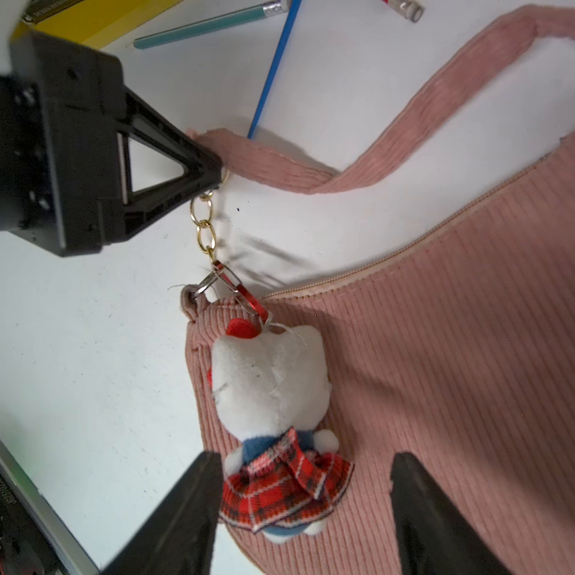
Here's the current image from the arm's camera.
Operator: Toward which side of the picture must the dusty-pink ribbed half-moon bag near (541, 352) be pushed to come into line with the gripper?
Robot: left
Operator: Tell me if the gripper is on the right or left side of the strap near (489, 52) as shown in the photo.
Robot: left
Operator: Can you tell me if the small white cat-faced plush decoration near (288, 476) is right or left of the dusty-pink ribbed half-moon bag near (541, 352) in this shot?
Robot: left
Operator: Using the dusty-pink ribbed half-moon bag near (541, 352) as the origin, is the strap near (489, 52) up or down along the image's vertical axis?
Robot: up
